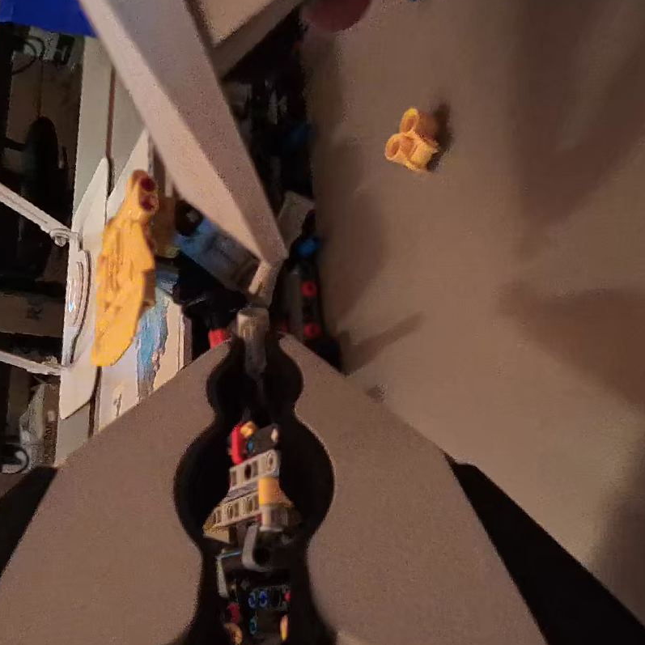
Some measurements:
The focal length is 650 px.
Is pixel (126, 358) nearer to the camera than pixel (480, 180), or the other way round?
A. pixel (126, 358)
B. pixel (480, 180)
=> B
From the camera's point of view, which is nearer: pixel (615, 198) or pixel (492, 193)?
A. pixel (615, 198)
B. pixel (492, 193)
=> A
Now find how far pixel (615, 198) is from pixel (492, 193).
A. 17 millimeters
B. 35 millimeters
=> B
What's the z-distance of pixel (412, 72) from the camera?
A. 111 millimeters
B. 407 millimeters
C. 213 millimeters
=> C
